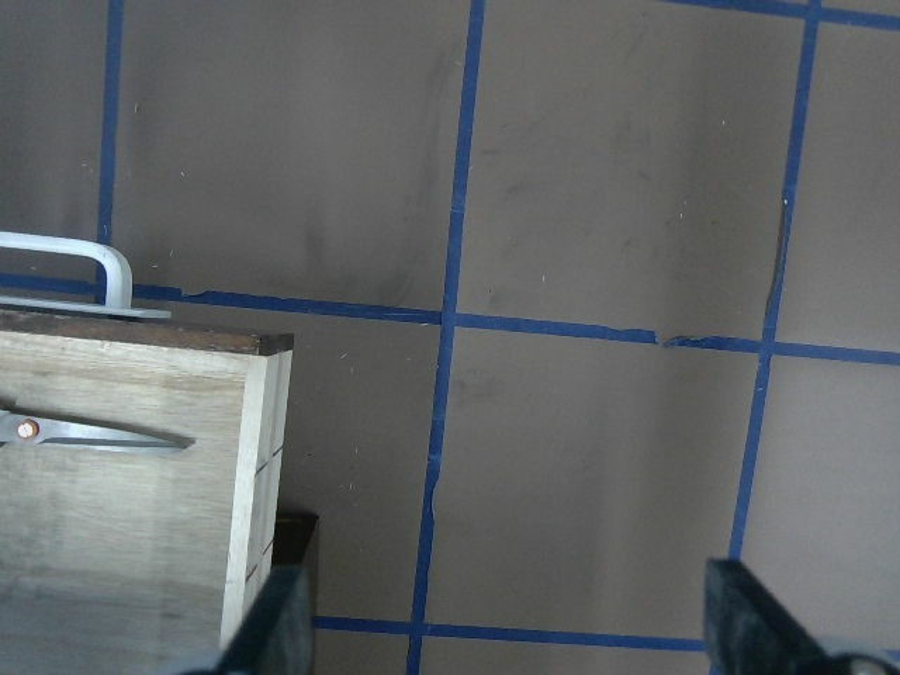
Q: Is the gripper going to be short of the scissors at (20, 428) even after moving 300 mm in the direction it points? Return a boolean.
A: false
Q: Identify whether the scissors at (20, 428) is left or right of the gripper in the image.
A: left
